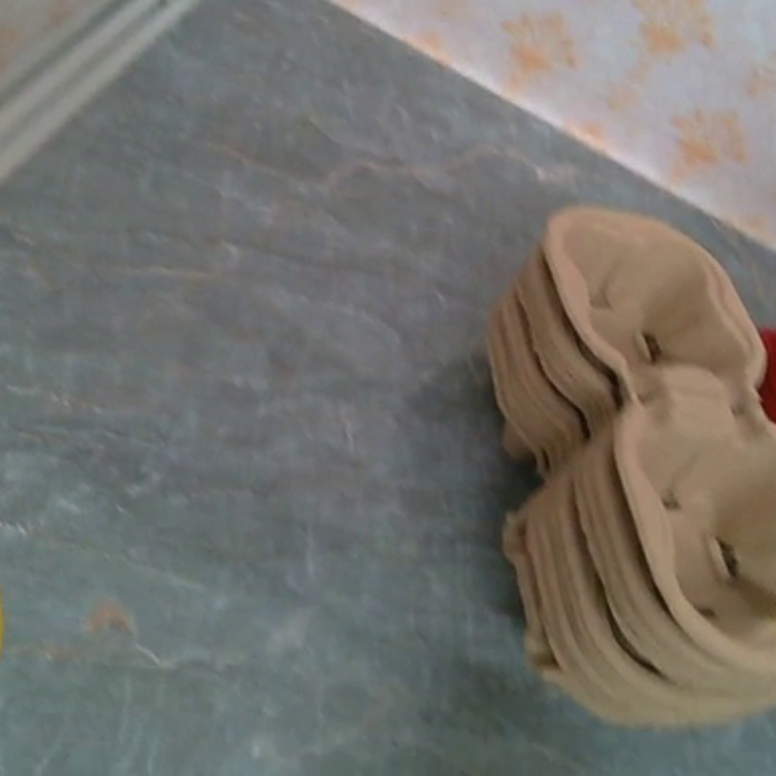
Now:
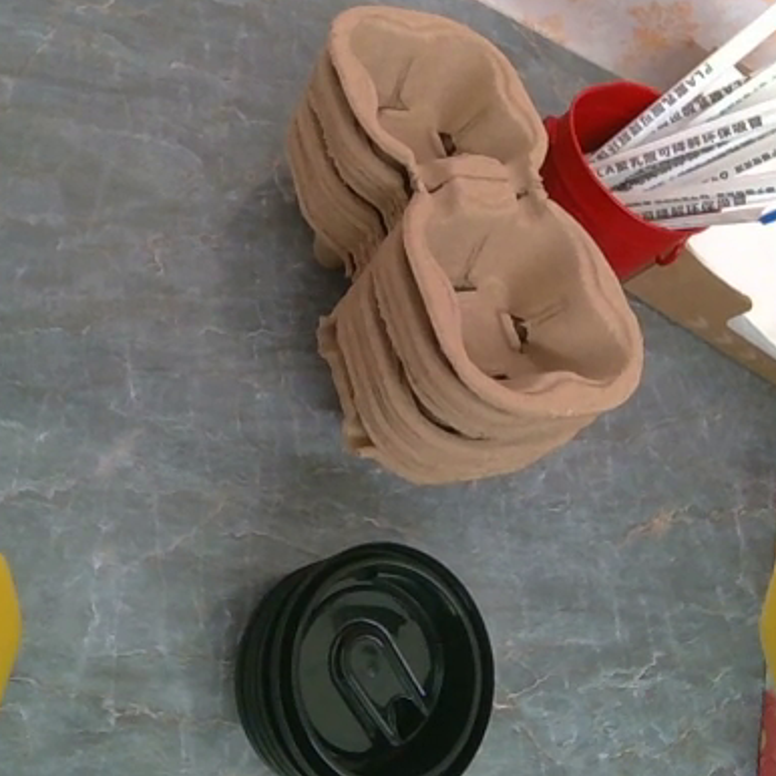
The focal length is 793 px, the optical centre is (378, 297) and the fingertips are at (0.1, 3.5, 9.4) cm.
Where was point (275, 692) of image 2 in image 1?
out of view
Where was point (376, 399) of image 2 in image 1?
[568, 617]
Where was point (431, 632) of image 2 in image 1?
out of view
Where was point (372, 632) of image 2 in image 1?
out of view
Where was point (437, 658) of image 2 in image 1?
out of view
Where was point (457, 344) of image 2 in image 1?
[670, 578]
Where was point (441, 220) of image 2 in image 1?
[652, 433]
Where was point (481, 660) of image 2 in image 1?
out of view
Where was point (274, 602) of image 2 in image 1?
out of view
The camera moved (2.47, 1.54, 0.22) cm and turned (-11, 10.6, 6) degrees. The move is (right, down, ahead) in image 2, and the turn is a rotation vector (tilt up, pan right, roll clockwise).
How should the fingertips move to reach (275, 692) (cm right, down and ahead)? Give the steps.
Match in image 1: out of view, so can't triangulate
Depth ≈ 27.4 cm
Right of the camera ≈ -3.6 cm
Down from the camera ≈ 13.8 cm
Offset = (right, down, depth) - fingertips = (-3.6, 13.8, 27.4) - (0.1, 3.5, 9.4) = (-3.7, 10.3, 18.0) cm
Would closing now pinch that exact spot? no
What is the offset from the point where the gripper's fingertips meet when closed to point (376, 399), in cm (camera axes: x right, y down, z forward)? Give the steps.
Match in image 1: (568, 617)
Lens distortion: small
Corrected for the turn = (568, 617) rotated by (11, -10.6, -6) degrees = (434, 432)
Disparity in x = 434 - 376 = 58 px
Pixels from centre = 434 - 378 = 56 px
Depth = (focal length * move right - pixels from centre * move ahead) / disparity = (793 * 2.47 - 56 * 0.22) / 58 = (1958.71 - 12.32) / 58 = 1946.39 / 58 = 33.6 cm
Right of the camera = (x - centre x) * depth / focal length = (376 - 378) * 33.6 / 793 = -0.1 cm
Down from the camera = (y - centre y) * depth / focal length = (399 - 297) * 33.6 / 793 = 4.3 cm
Offset = (right, down, depth) - fingertips = (-0.1, 4.3, 33.6) - (0.1, 3.5, 9.4) = (-0.2, 0.8, 24.2) cm
Would closing now pinch that exact spot? no
